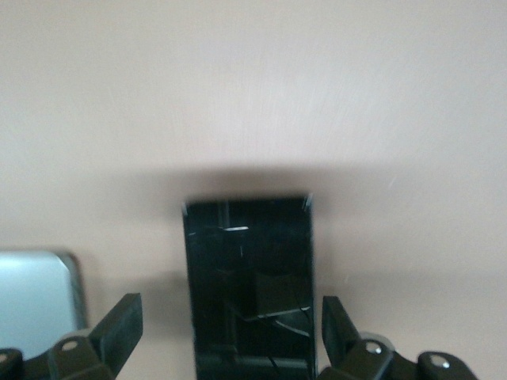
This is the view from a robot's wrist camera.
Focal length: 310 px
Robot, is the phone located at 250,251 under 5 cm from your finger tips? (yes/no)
yes

